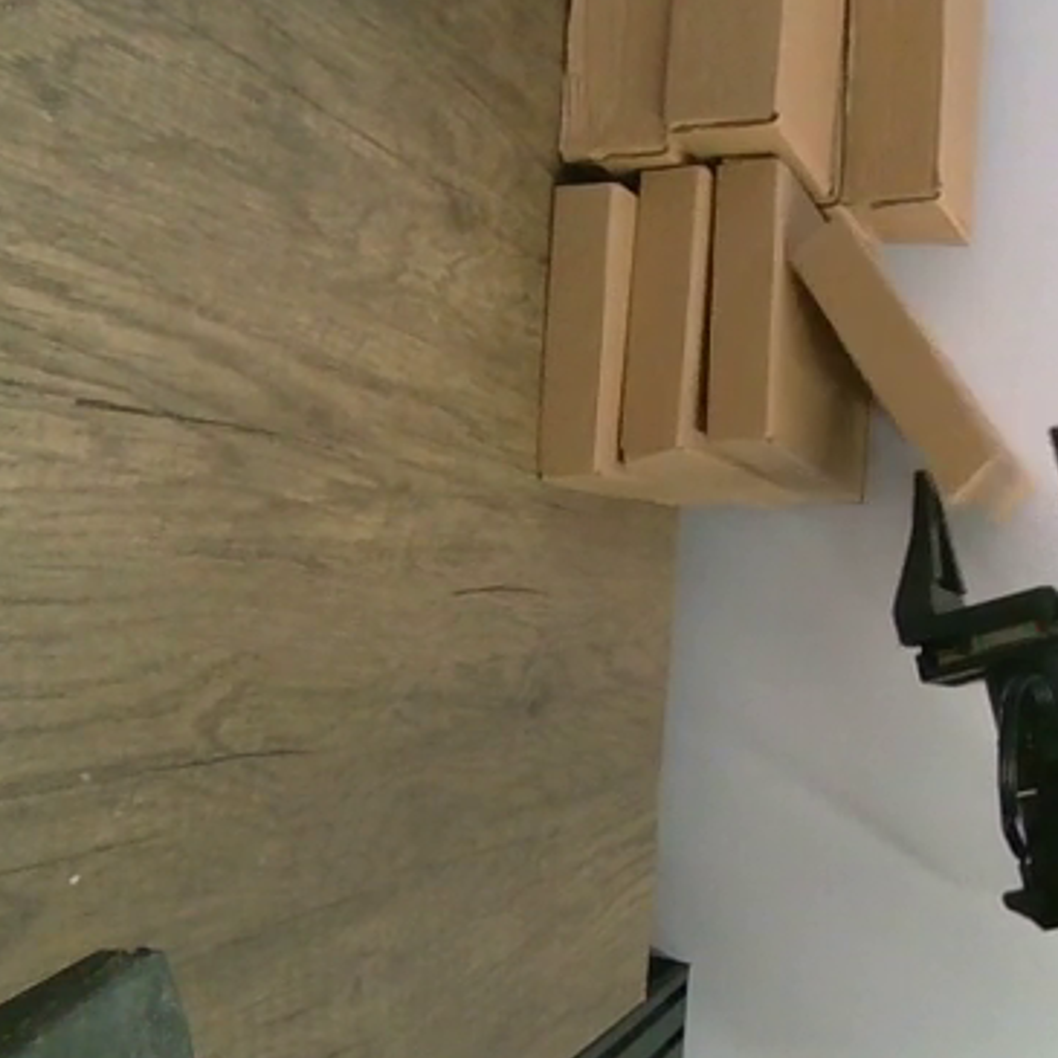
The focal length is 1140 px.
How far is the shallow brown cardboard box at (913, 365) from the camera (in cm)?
49.7
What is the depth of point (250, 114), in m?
0.35
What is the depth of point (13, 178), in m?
0.28
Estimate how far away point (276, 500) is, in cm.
37.0
